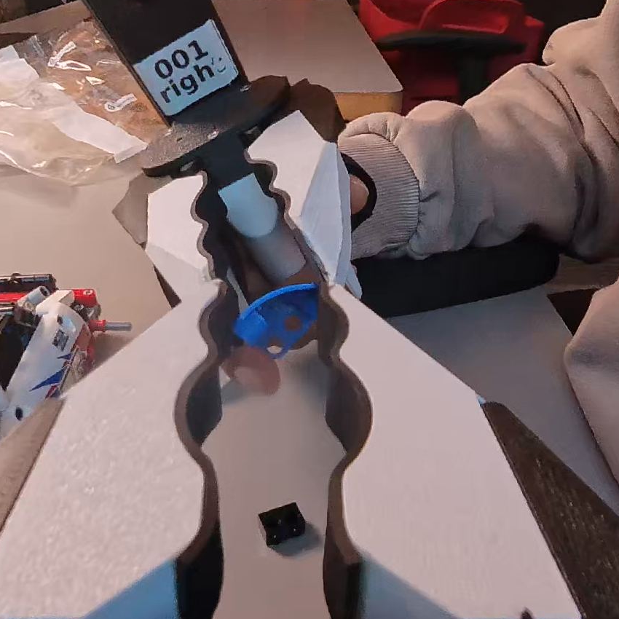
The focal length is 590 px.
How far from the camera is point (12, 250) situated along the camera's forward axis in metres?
0.425

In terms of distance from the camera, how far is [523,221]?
0.376 meters

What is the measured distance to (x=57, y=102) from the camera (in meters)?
0.585

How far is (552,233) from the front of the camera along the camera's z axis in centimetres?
39.2

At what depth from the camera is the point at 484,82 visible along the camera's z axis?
1.048m

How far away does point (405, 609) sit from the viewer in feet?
0.216

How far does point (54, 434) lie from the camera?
0.085m

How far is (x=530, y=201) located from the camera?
369 mm

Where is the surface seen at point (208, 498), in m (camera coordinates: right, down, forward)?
(-0.014, 0.025, 0.076)

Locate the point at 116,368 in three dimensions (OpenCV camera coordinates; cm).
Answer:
(-3.4, 1.1, 10.0)

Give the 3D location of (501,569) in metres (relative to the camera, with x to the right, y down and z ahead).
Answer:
(0.022, 0.031, 0.069)

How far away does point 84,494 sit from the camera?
0.075 metres
